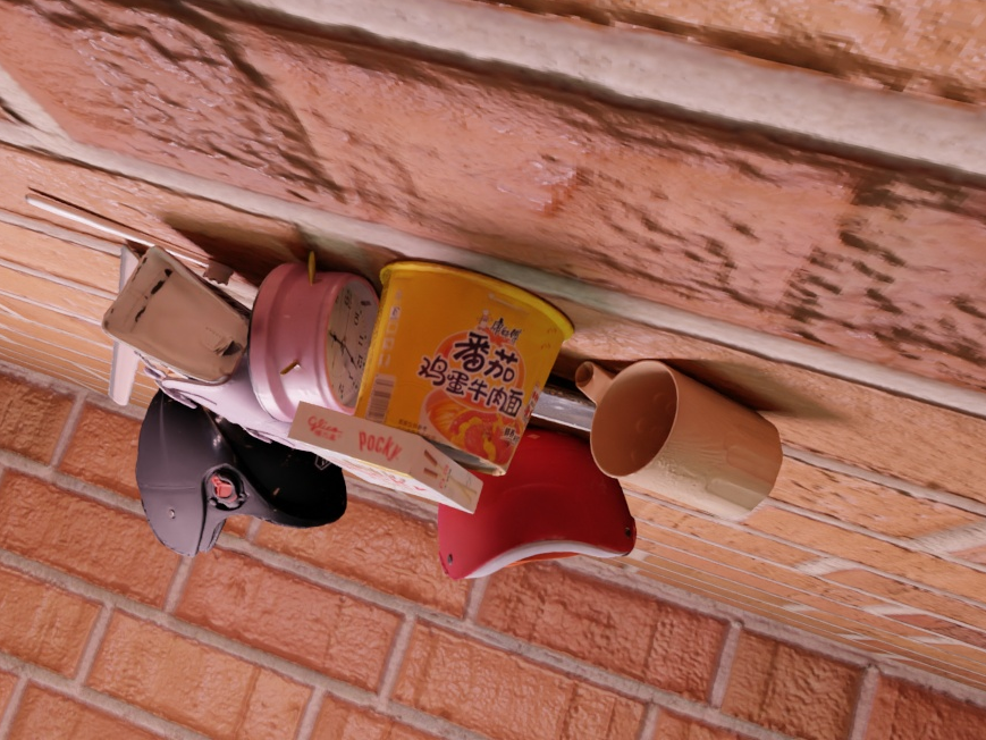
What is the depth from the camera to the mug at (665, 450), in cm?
73.7
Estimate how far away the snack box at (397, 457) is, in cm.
68.3
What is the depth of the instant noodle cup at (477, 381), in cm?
70.1
